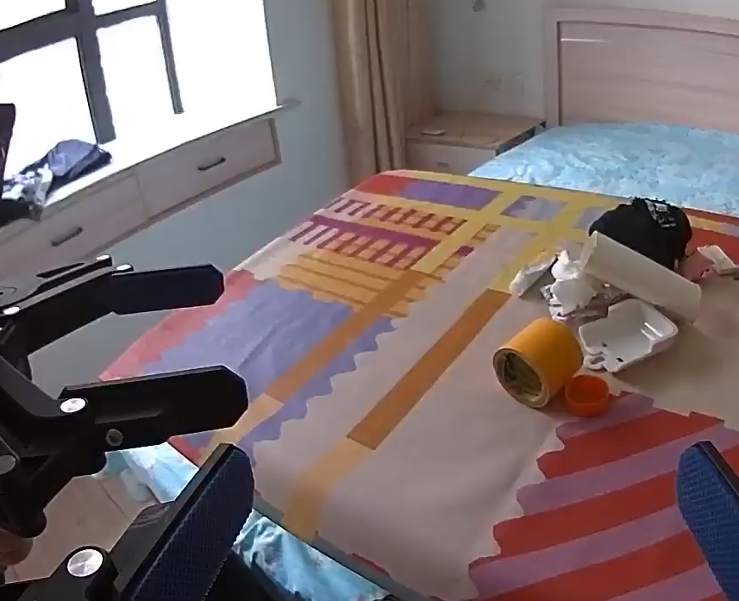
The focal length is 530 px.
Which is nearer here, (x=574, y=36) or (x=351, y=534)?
(x=351, y=534)

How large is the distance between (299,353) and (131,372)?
0.173m

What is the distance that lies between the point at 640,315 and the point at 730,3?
1826 millimetres

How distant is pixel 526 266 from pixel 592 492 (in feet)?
0.870

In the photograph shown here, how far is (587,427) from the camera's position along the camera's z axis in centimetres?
31.5

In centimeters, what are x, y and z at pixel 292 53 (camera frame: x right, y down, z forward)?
(-31.5, -90.6, 180.8)

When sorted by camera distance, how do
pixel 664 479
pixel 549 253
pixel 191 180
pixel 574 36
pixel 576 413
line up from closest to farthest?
1. pixel 664 479
2. pixel 576 413
3. pixel 549 253
4. pixel 191 180
5. pixel 574 36

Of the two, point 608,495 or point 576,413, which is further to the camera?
point 576,413

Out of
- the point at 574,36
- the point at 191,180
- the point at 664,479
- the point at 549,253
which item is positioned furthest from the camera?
the point at 574,36

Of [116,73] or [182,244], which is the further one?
[116,73]

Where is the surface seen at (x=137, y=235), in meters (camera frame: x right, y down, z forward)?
(-0.740, -0.200, 1.557)

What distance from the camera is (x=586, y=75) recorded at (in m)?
1.900

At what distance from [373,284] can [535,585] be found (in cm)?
33.6

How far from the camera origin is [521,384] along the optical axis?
0.353 meters

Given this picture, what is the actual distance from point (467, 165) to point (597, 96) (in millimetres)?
623

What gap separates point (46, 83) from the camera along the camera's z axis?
174.3cm

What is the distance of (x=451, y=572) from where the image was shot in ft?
0.848

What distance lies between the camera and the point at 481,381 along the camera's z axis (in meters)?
0.374

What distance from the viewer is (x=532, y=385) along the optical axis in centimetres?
35.1

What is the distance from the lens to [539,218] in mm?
571

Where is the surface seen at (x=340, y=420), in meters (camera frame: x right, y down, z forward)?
(-0.022, 0.084, 0.371)

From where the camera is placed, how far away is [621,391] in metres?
0.334

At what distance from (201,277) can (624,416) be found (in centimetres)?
27.1
